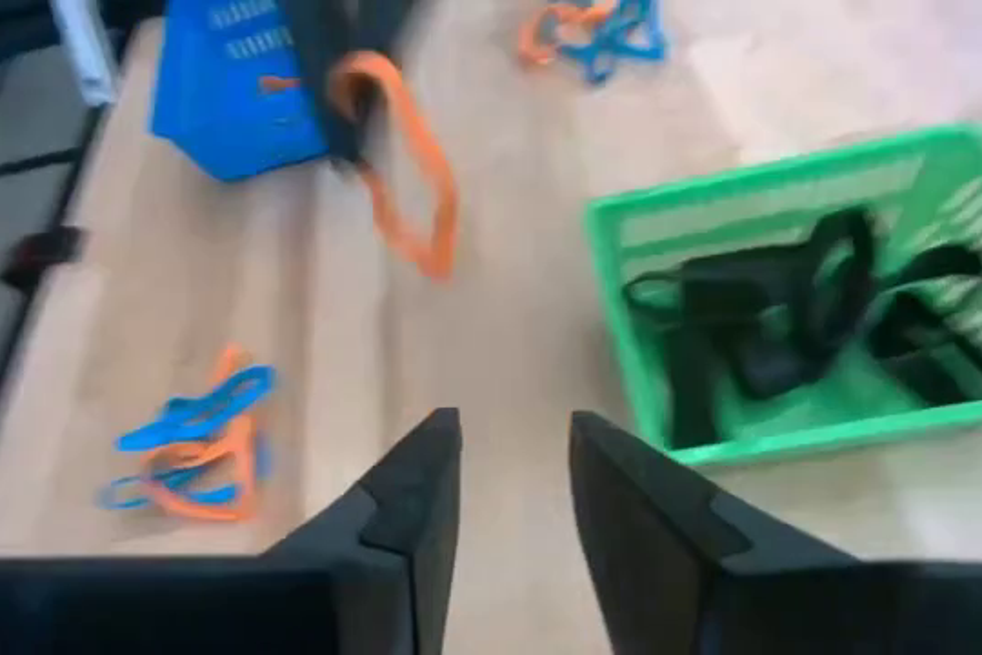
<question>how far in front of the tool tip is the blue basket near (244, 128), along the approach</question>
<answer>~264 mm</answer>
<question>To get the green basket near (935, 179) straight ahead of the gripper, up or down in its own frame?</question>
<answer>up</answer>
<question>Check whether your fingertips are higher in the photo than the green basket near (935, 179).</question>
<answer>no</answer>
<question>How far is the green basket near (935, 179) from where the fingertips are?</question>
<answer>~227 mm</answer>
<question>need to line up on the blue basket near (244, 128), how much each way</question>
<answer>left: 139 mm and up: 46 mm</answer>
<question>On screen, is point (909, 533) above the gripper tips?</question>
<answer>no</answer>
